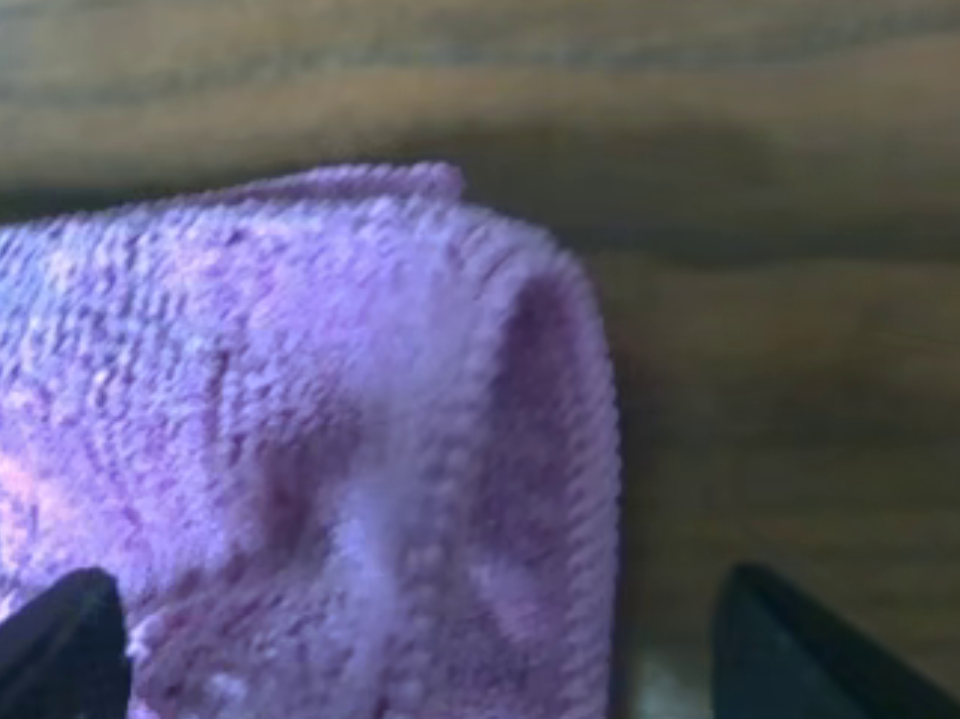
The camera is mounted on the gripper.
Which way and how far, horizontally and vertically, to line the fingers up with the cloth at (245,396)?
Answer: Left 17 millimeters, then up 18 millimeters
